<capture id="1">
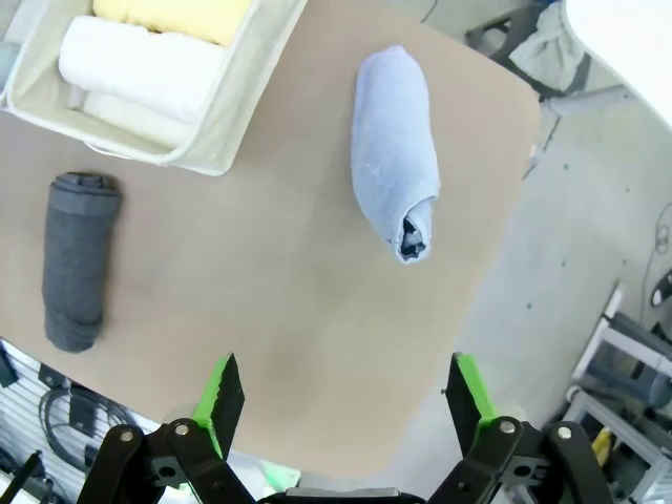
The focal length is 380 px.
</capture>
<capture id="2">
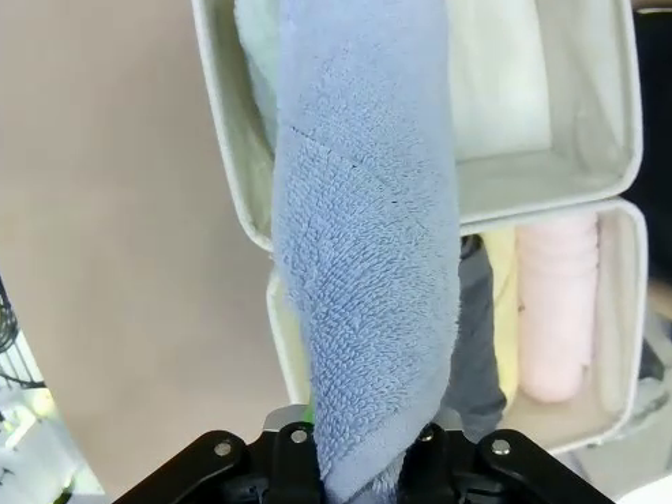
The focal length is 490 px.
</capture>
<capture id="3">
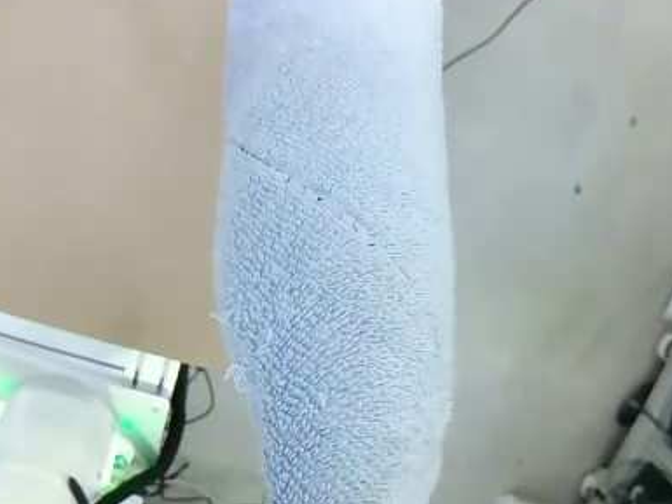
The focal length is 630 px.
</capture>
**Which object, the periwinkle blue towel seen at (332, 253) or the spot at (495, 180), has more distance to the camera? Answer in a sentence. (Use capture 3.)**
The spot at (495, 180) is the more distant one.

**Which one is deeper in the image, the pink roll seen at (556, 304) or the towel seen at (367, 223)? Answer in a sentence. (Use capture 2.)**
The more distant is the pink roll.

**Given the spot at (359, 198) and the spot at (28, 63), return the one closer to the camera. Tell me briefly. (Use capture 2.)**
Looks like the spot at (359, 198).

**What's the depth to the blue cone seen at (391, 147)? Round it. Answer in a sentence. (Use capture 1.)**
The blue cone seen at (391, 147) sits about 11 inches away.

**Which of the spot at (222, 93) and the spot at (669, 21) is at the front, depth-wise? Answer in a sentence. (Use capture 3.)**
The spot at (222, 93) is nearer the lens.

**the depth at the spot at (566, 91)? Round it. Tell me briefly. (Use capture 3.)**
Close to 58 inches.

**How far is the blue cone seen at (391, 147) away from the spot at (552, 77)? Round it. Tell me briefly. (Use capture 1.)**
34 inches or so.

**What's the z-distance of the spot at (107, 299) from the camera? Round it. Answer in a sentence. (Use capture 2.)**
I'd estimate 19 inches.

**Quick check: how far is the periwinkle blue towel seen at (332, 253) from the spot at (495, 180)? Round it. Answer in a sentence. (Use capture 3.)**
They're about 58 inches apart.

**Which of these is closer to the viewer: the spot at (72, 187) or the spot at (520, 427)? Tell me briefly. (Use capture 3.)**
The spot at (72, 187), I think.

